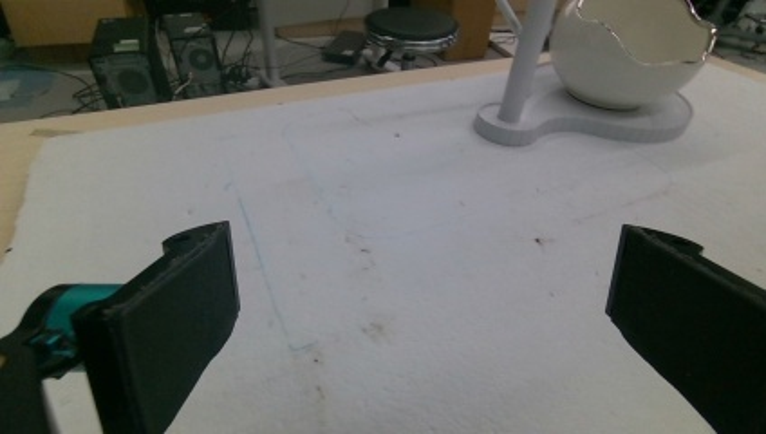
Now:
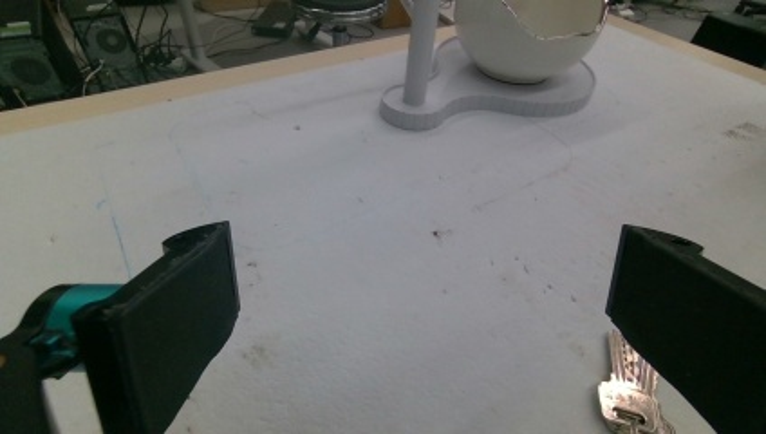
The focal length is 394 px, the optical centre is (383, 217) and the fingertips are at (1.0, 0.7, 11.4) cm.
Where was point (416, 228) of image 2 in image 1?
[518, 234]
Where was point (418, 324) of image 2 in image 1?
[527, 321]
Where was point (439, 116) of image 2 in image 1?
[534, 134]
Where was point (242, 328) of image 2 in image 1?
[360, 306]
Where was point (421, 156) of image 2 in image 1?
[517, 169]
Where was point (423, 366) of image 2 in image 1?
[536, 361]
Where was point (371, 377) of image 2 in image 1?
[485, 364]
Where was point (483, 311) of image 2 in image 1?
[592, 317]
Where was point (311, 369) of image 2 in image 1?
[427, 350]
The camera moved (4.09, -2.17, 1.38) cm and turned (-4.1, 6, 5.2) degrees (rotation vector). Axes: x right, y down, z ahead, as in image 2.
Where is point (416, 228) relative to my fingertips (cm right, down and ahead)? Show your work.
In image 1: (518, 234)
Lens distortion: small
Corrected for the turn = (518, 234) rotated by (4.1, -6, -5.2) degrees = (473, 196)
Shift in x = 473 − 416 = 57 px
Pixels from centre = 473 − 383 = 90 px
Depth = (focal length × move right − pixels from centre × move ahead) / shift = (394 × 4.09 − 90 × 1.38) / 57 = (1611.46 − 124.2) / 57 = 1487.26 / 57 = 26.1 cm
Right of the camera = (x − centre x) × depth / focal length = (416 − 383) × 26.1 / 394 = 2.2 cm
Down from the camera = (y − centre y) × depth / focal length = (228 − 217) × 26.1 / 394 = 0.7 cm
Offset = (right, down, depth) − fingertips = (2.2, 0.7, 26.1) − (1.0, 0.7, 11.4) = (1.2, 0.0, 14.7) cm
Between the fingers? no
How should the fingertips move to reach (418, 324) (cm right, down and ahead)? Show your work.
In image 1: (527, 321)
Lens distortion: small
Corrected for the turn = (527, 321) rotated by (4.1, -6, -5.2) degrees = (487, 278)
Shift in x = 487 − 418 = 69 px
Pixels from centre = 487 − 383 = 104 px
Depth = (focal length × move right − pixels from centre × move ahead) / shift = (394 × 4.09 − 104 × 1.38) / 69 = (1611.46 − 143.52) / 69 = 1467.94 / 69 = 21.3 cm
Right of the camera = (x − centre x) × depth / focal length = (418 − 383) × 21.3 / 394 = 1.9 cm
Down from the camera = (y − centre y) × depth / focal length = (324 − 217) × 21.3 / 394 = 5.8 cm
Offset = (right, down, depth) − fingertips = (1.9, 5.8, 21.3) − (1.0, 0.7, 11.4) = (0.9, 5.1, 9.9) cm
Between the fingers? no
